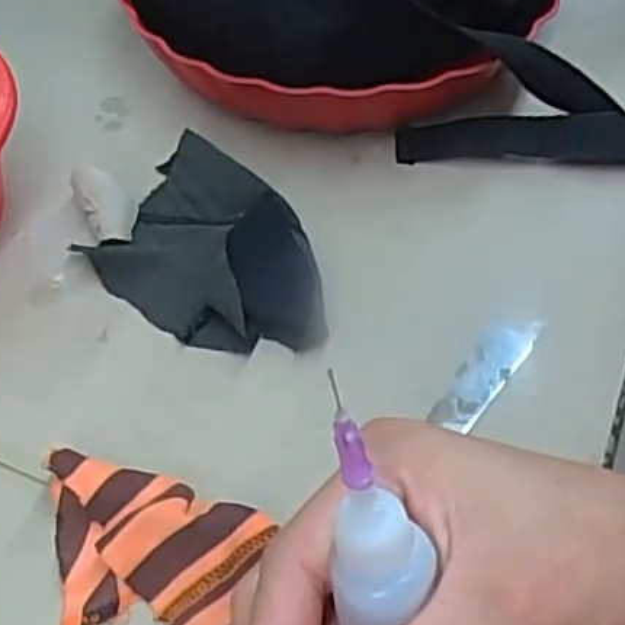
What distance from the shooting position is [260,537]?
318mm

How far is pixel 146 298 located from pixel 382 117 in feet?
0.499

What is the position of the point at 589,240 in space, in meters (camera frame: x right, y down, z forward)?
(0.136, -0.035, 0.440)

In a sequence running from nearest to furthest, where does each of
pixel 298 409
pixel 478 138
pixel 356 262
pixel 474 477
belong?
pixel 474 477
pixel 298 409
pixel 356 262
pixel 478 138

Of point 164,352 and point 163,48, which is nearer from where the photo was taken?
point 164,352

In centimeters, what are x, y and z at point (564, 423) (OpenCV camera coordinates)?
(10.7, 4.8, 37.4)

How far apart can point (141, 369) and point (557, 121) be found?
0.252 meters

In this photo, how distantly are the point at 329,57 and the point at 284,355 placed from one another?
0.170 meters

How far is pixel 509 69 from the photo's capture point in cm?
43.7

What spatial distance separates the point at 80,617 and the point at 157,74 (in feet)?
0.983

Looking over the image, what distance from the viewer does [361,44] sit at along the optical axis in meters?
0.449

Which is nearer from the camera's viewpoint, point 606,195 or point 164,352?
point 164,352

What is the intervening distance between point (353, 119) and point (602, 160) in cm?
13.1

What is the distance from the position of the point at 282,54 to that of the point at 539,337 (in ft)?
0.645

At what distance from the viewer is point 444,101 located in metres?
0.445

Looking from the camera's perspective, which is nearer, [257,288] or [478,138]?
[257,288]

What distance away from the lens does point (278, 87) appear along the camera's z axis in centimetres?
42.6

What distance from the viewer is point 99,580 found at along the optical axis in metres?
0.314

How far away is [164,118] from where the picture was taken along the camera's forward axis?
47.1 centimetres

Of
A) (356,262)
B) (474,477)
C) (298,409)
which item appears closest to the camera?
(474,477)

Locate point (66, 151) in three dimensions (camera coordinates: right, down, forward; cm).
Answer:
(-13.5, -8.8, 46.4)

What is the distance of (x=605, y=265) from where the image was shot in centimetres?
43.0

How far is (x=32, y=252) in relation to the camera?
1.391 feet
